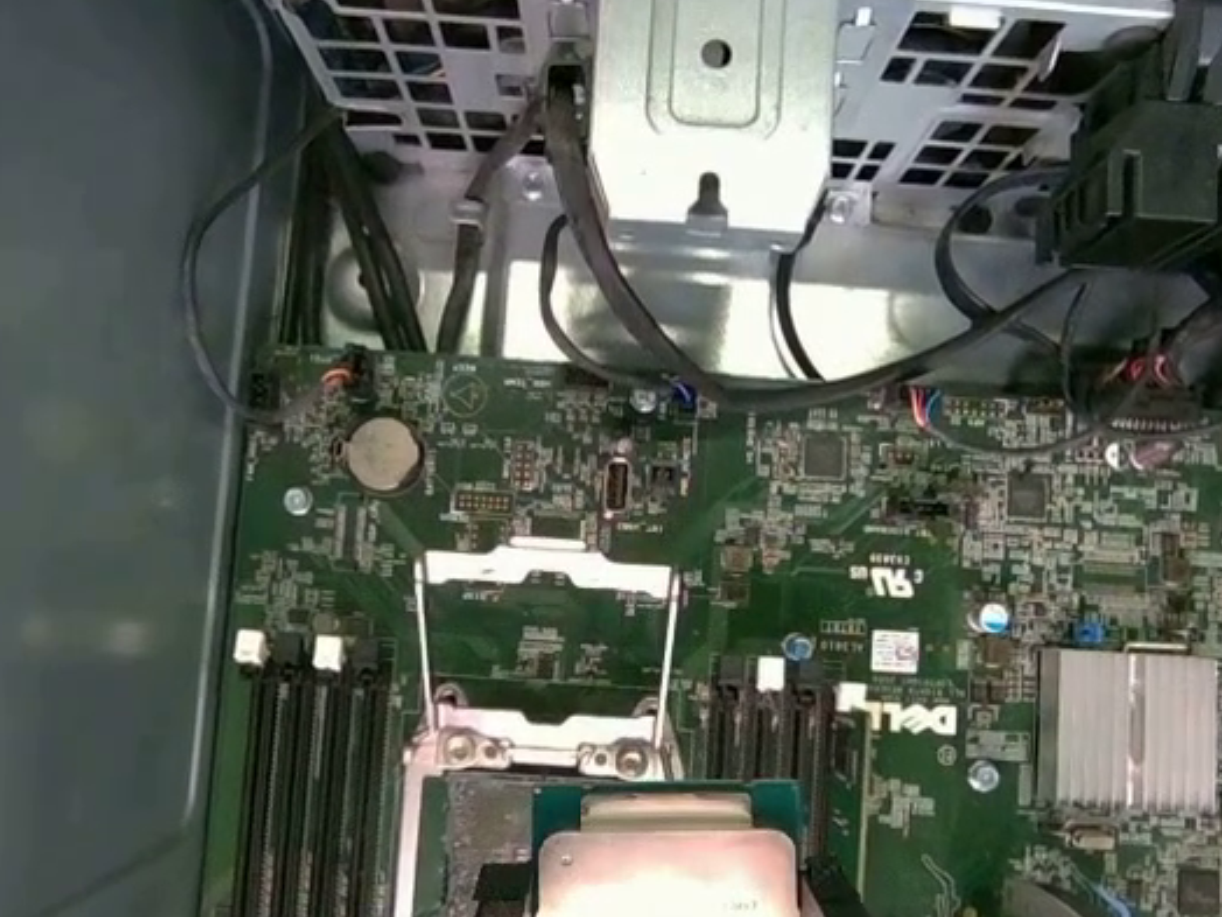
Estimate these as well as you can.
[request] width of the finned heatsink? Answer in a sentence.
[reply] Measured across, the finned heatsink comes to 47 millimetres.
[request] Where along the depth axis is the cpu cover, counting from the camera? Answer in a sentence.
[reply] The distance between the lens and the cpu cover is 256 millimetres.
[request] How far away from the viewer does the finned heatsink sit? Answer in a sentence.
[reply] The finned heatsink is at a depth of 245 millimetres.
